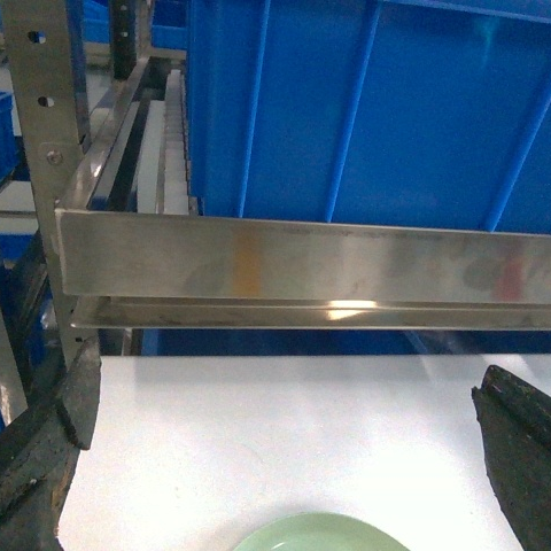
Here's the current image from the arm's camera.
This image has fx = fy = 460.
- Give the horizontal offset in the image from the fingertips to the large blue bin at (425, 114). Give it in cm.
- Right 11.7 centimeters
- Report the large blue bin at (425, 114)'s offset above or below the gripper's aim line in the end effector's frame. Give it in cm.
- Up 1.1 centimeters
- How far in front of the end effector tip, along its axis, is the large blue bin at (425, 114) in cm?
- Roughly 25.4 centimeters
